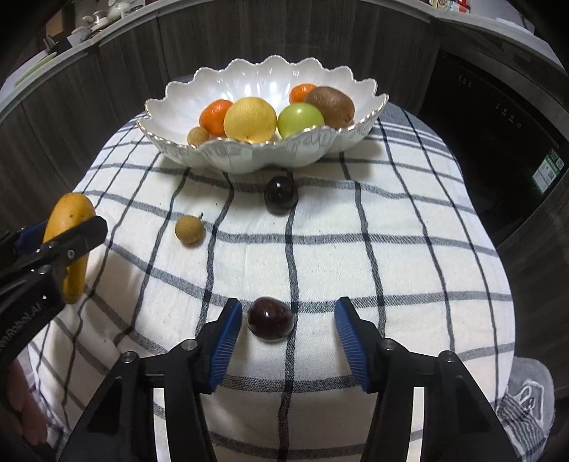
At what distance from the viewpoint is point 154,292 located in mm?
139

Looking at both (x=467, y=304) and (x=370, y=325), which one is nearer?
(x=370, y=325)

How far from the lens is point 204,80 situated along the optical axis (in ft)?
0.817

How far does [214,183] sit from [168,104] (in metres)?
0.155

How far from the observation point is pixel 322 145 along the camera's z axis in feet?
0.491

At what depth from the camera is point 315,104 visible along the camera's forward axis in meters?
0.200

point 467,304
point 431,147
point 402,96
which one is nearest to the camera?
point 467,304

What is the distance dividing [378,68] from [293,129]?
2.246 ft

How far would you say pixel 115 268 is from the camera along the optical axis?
0.147 m

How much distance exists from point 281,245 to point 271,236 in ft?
0.037

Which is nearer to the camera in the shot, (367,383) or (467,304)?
(367,383)

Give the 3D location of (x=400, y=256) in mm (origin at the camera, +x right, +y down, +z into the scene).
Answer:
(91, 10, 160)

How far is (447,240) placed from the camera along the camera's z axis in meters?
0.168

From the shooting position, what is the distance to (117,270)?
5.72 inches

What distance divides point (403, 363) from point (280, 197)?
13.9 centimetres

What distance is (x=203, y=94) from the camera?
0.834 ft

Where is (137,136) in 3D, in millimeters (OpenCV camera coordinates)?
(-243, -175, 261)
